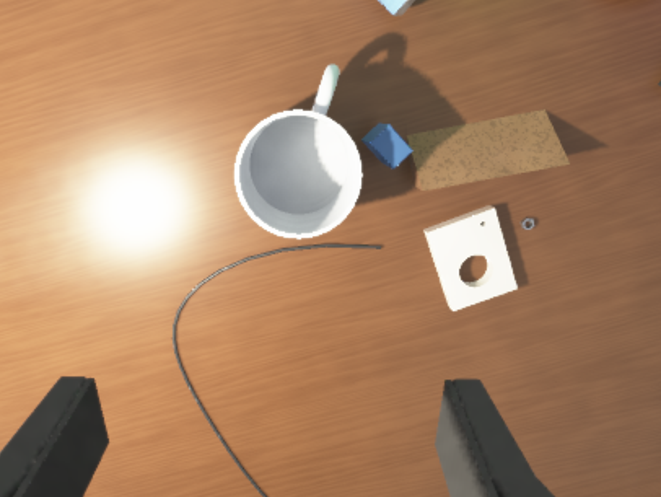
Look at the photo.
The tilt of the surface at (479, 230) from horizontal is 3 deg.
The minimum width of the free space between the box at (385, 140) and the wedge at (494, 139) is 0.3 inches.
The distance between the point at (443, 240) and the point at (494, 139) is 3.6 inches.
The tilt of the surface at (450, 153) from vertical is 49 deg.
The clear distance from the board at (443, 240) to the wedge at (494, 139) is 1.2 inches.
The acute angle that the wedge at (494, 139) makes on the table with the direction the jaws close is 10 deg.
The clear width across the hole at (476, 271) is 1.2 inches.
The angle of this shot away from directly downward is 15 deg.
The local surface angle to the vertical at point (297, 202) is 90 deg.
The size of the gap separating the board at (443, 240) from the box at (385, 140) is 2.8 inches.
